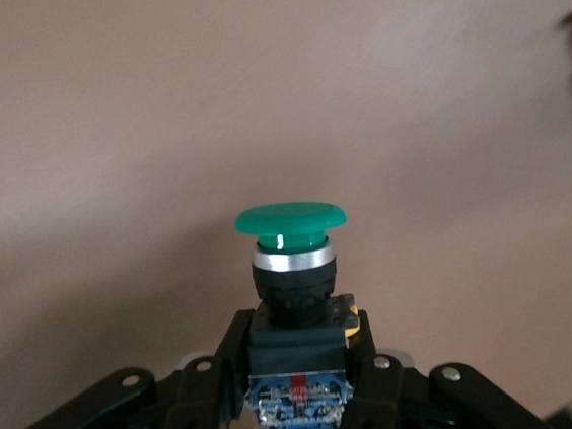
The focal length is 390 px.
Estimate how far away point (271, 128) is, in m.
0.277
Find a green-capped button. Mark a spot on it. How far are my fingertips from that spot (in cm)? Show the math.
Where the fingertips would meet: pixel (301, 330), depth ≈ 16.4 cm
Green-capped button: pixel (287, 226), depth ≈ 12.8 cm
Forward = object depth − fingertip depth = 12.8 − 16.4 = -3.6 cm
Right of the fingertips ≈ -0.2 cm
Down from the fingertips ≈ -4.7 cm
Total distance = √(forward² + right² + down²) = √((-3.6)² + (-0.2)² + (-4.7)²) = 5.9 cm
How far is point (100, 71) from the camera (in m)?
0.264
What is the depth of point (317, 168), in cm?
28.4
